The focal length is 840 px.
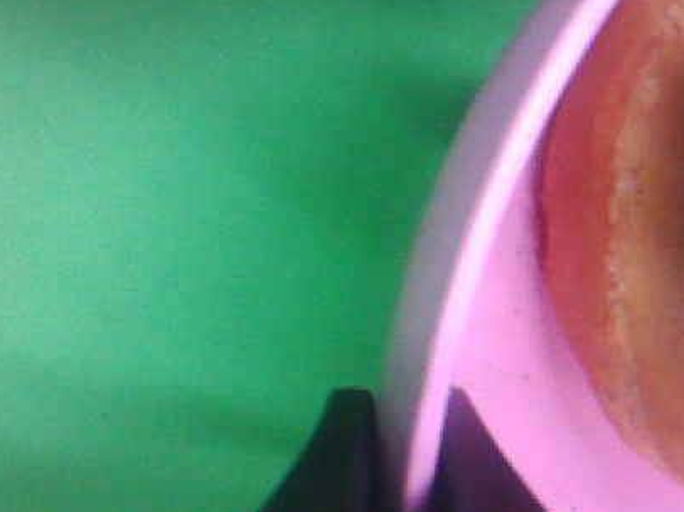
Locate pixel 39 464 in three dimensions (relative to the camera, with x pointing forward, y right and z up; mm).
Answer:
(194, -66, -46)

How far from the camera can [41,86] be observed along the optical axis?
0.623 ft

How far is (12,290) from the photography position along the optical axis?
189 millimetres

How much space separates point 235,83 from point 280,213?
36mm

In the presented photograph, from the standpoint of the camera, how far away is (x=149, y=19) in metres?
0.203

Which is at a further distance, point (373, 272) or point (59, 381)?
point (373, 272)

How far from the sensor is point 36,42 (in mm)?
188

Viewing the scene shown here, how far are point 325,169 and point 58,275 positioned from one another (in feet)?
0.255

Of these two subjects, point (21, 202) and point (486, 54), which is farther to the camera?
point (486, 54)

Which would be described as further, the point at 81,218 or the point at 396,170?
the point at 396,170

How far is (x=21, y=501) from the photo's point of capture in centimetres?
19.2

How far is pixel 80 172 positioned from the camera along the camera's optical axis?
0.645 ft

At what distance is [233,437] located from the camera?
220 millimetres

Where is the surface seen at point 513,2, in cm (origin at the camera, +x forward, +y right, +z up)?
(26.6, 5.5, 8.1)

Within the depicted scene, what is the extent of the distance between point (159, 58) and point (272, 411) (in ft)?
0.311

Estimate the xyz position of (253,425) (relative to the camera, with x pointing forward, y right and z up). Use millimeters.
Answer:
(223, -23, -44)

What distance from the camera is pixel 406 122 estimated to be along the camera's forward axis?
0.251 metres

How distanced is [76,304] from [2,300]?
15 millimetres

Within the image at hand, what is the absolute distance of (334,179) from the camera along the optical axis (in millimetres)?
238

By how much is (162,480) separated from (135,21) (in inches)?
4.35

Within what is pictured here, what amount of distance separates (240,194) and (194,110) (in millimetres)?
24
